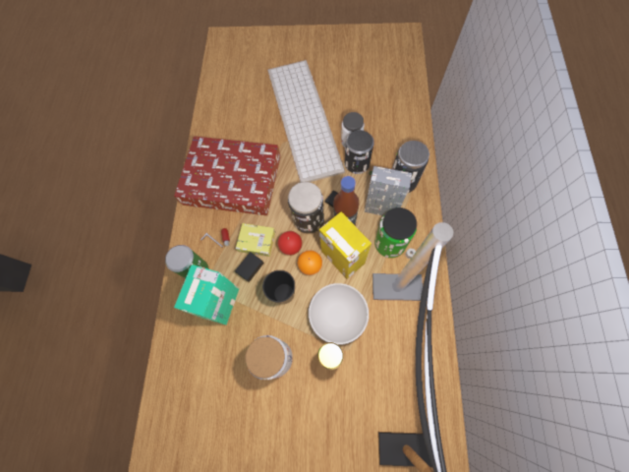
Distance of the box at 256,240 from the lens?
About 36.0 inches
Based on this photo, what's the distance between the box at 256,240 and the bowl at 338,314?
About 11.2 inches
Estimate how far from the lens the bowl at 338,314 is.
About 34.0 inches
Tell me which of pixel 138,314 and pixel 401,136 sits nearer to the lens.
Pixel 401,136
Depth reading at the keyboard at 305,123?
About 41.4 inches
Which has the lower depth value, pixel 308,267 or pixel 488,363?
Pixel 308,267
